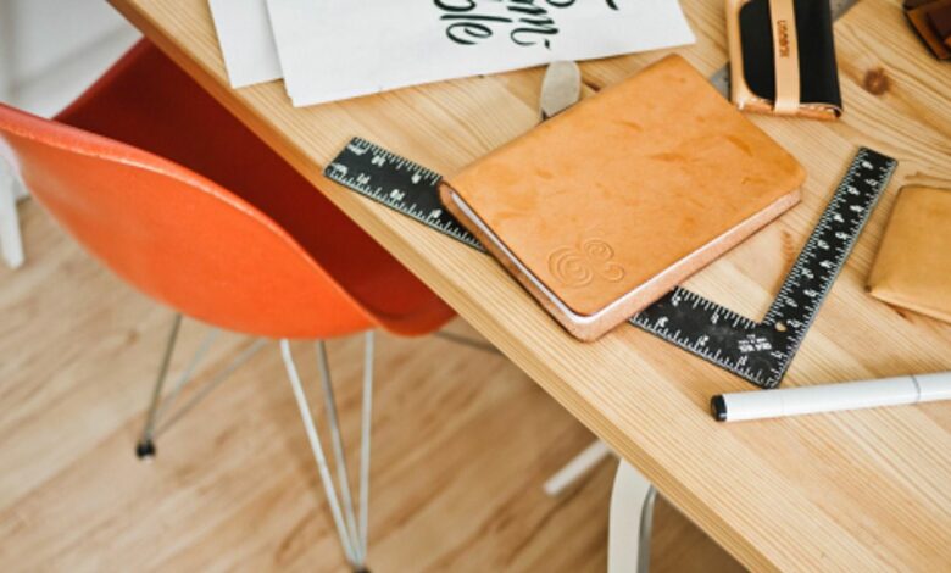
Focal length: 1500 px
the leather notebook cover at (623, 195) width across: 12.3 centimetres
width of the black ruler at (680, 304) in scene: 16.1 centimetres
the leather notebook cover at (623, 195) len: 18.0 centimetres
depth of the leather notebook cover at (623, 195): 87.3 centimetres
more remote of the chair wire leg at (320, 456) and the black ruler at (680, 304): the chair wire leg
